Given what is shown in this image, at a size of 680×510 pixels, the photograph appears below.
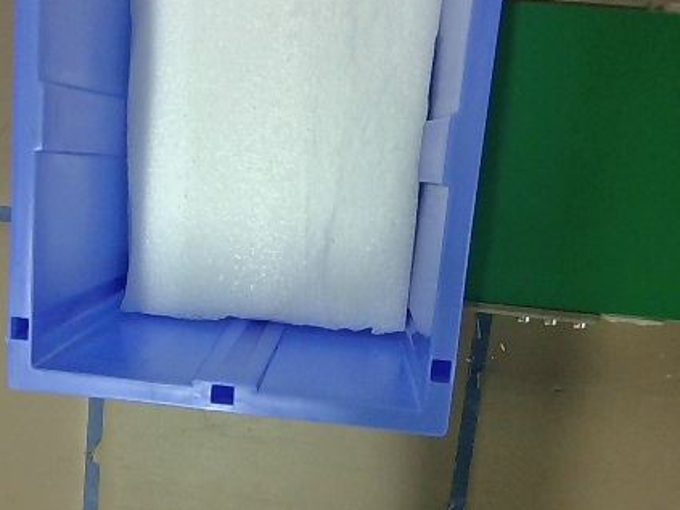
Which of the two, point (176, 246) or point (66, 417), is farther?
point (66, 417)

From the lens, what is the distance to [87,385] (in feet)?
1.075

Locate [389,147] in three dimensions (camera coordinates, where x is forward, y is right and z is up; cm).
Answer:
(41.7, 2.7, 5.9)

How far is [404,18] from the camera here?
1.343ft

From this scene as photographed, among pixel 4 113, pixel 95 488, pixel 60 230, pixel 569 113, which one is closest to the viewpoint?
pixel 60 230

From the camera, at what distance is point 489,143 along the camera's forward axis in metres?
0.378

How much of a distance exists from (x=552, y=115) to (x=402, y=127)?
8.0 cm

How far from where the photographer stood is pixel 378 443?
0.471 meters

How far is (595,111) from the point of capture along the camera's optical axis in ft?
1.235

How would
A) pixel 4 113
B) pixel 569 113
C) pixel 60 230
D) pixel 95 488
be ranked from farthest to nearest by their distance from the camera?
pixel 95 488 → pixel 4 113 → pixel 569 113 → pixel 60 230

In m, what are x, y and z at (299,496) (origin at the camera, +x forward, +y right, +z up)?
(0.476, -0.026, -0.156)

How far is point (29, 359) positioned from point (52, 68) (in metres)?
0.130

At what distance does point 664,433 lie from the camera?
46.8 cm

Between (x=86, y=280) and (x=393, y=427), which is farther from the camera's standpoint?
(x=86, y=280)

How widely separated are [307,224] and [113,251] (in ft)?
0.370

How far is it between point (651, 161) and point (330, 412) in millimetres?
201

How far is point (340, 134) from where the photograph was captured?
1.368 ft

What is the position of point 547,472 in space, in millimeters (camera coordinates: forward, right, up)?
(472, 129, -136)

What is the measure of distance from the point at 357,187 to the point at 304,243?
0.043m

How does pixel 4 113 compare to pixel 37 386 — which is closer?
pixel 37 386

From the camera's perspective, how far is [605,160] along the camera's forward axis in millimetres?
379

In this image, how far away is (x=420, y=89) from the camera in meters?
0.413

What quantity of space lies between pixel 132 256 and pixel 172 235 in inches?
1.07
